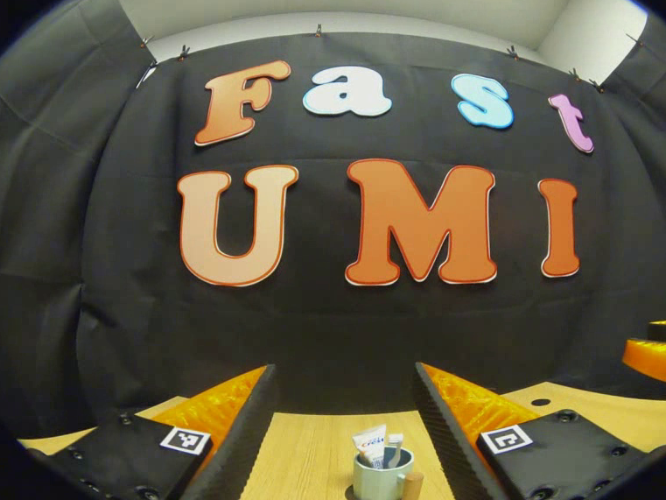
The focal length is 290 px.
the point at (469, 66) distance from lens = 657 millimeters.
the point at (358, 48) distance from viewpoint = 699 millimeters.
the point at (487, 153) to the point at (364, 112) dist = 358 millimeters.
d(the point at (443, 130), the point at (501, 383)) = 808 millimeters.
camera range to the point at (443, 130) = 634 millimeters.
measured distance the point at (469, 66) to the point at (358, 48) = 388 millimeters.
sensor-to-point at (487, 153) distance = 621 millimeters.
